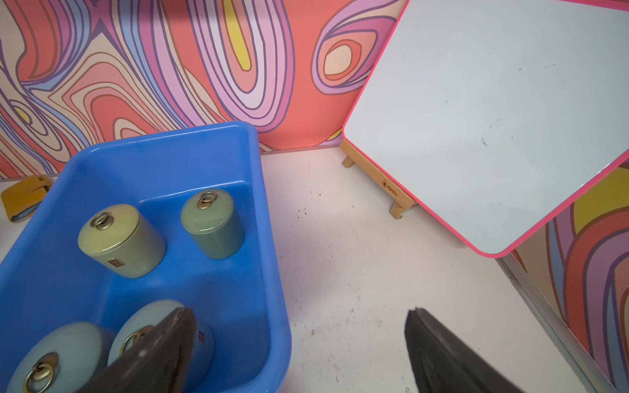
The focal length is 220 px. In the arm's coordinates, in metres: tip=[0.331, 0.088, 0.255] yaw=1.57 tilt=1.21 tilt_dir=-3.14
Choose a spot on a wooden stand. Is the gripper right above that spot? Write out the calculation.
Wooden stand: pixel (405, 202)
Going straight down, the gripper lands at: (310, 382)
Error right in the image ~ 0.171 m
Error up in the image ~ 0.228 m
Image right, in the arm's axes = (cos(yaw), sin(yaw)) = (cos(1.57), sin(1.57)) = (0.001, 1.000)
Image up, in the arm's axes = (-sin(yaw), cos(yaw)) = (-1.000, 0.001)
Move = error right * image right + error up * image up = 0.171 * (0.001, 1.000) + 0.228 * (-1.000, 0.001) = (-0.228, 0.171) m
Target = tip + move = (0.331, 0.088) + (-0.228, 0.171) = (0.103, 0.259) m
Distance to move = sqrt((-0.228)**2 + 0.171**2) = 0.285 m
Lined up (within 0.02 m)? 0.285 >= 0.02, so no
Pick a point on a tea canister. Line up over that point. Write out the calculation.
Tea canister: pixel (121, 240)
Going straight down, the gripper lands at: (310, 382)
Error right in the image ~ -0.265 m
Error up in the image ~ 0.140 m
Image right, in the arm's axes = (cos(yaw), sin(yaw)) = (cos(1.57), sin(1.57)) = (0.001, 1.000)
Image up, in the arm's axes = (-sin(yaw), cos(yaw)) = (-1.000, 0.001)
Move = error right * image right + error up * image up = -0.265 * (0.001, 1.000) + 0.140 * (-1.000, 0.001) = (-0.140, -0.265) m
Target = tip + move = (0.331, 0.088) + (-0.140, -0.265) = (0.191, -0.177) m
Distance to move = sqrt((-0.140)**2 + (-0.265)**2) = 0.300 m
Lined up before the move (within 0.02 m)? 0.300 >= 0.02, so no
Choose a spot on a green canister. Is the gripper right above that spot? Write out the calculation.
Green canister: pixel (210, 220)
Going straight down, the gripper lands at: (310, 382)
Error right in the image ~ -0.143 m
Error up in the image ~ 0.168 m
Image right, in the arm's axes = (cos(yaw), sin(yaw)) = (cos(1.57), sin(1.57)) = (0.001, 1.000)
Image up, in the arm's axes = (-sin(yaw), cos(yaw)) = (-1.000, 0.001)
Move = error right * image right + error up * image up = -0.143 * (0.001, 1.000) + 0.168 * (-1.000, 0.001) = (-0.168, -0.143) m
Target = tip + move = (0.331, 0.088) + (-0.168, -0.143) = (0.163, -0.055) m
Distance to move = sqrt((-0.168)**2 + (-0.143)**2) = 0.221 m
Lined up (within 0.02 m)? 0.221 >= 0.02, so no
